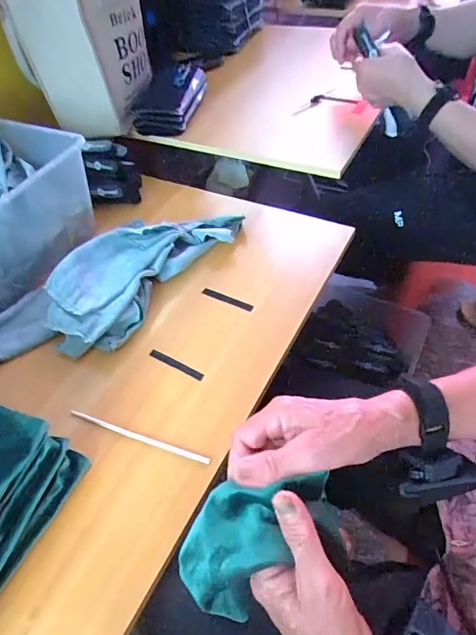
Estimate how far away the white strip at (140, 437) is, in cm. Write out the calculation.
Endpoints: (70, 413), (210, 462)
True size ≈ 15.3 cm
Size in pixels = √((210 - 70)² + (462 - 413)²) = 148 px
Focal length ≈ 420 px
Distance from the camera = focal length · true size / size in pixels = 420 · 15.3 / 148 = 43.4 cm
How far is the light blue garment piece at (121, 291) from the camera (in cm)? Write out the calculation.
Endpoints: (71, 358), (225, 216)
True size ≈ 28.0 cm
Size in pixels = √((225 - 71)² + (358 - 216)²) = 209 px
Distance from the camera = focal length · true size / size in pixels = 420 · 28.0 / 209 = 56.3 cm
